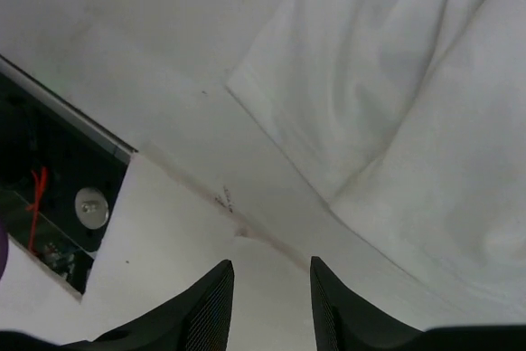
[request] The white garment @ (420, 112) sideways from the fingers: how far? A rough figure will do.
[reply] 7 centimeters right.
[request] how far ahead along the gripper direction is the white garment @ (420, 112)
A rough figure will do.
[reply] 7 centimeters.
